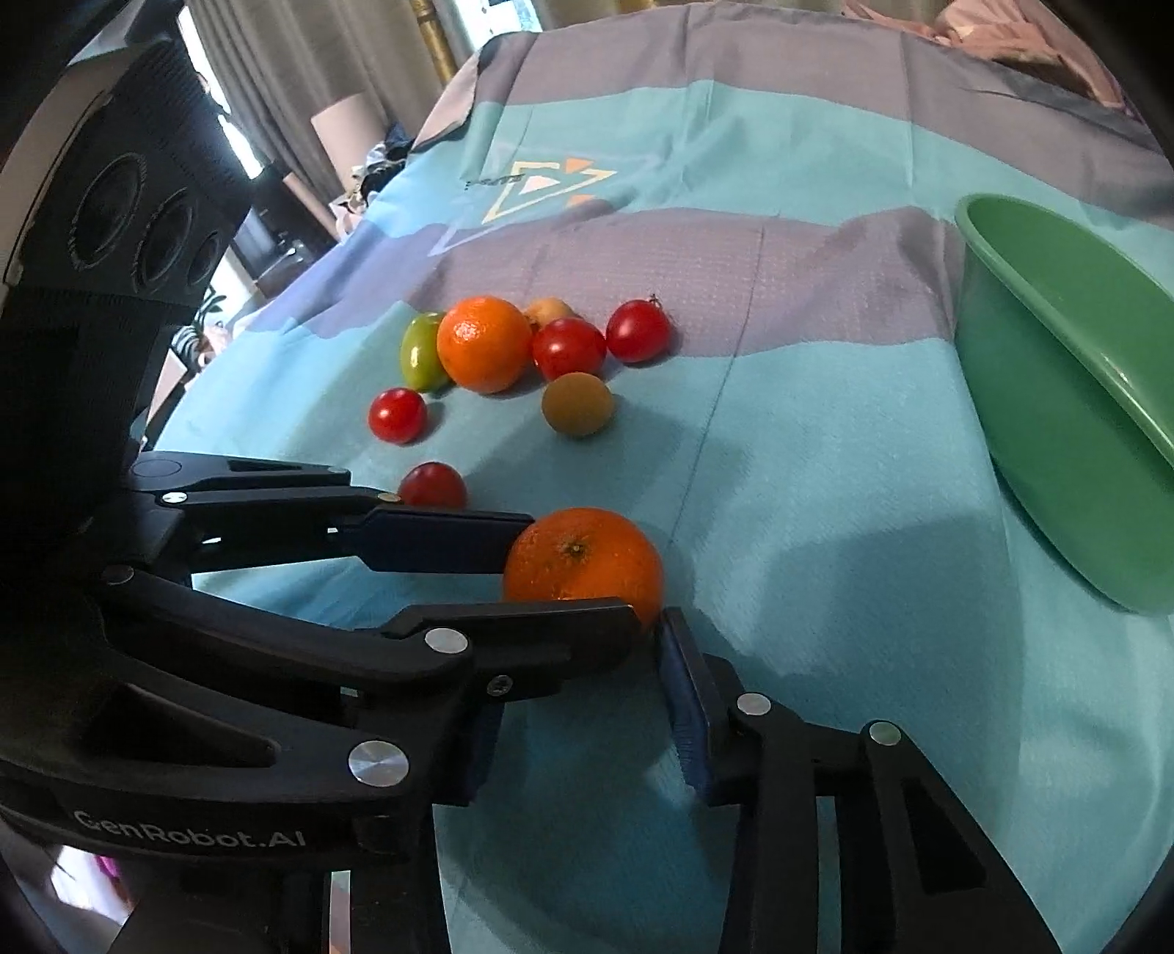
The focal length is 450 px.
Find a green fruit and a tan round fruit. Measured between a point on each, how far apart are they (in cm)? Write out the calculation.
Green fruit: at (422, 365), depth ≈ 20.3 cm
Tan round fruit: at (577, 402), depth ≈ 16.5 cm
Offset across the image ≈ 8.2 cm
Depth offset = 20.3 - 16.5 = 3.8 cm
Distance = √(offset across the image² + depth offset²) = √(8.2² + 3.8²) = 9.0 cm
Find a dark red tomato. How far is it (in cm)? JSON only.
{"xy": [397, 415], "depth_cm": 19.0}
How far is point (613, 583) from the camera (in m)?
0.106
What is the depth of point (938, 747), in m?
0.067
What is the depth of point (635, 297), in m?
0.207
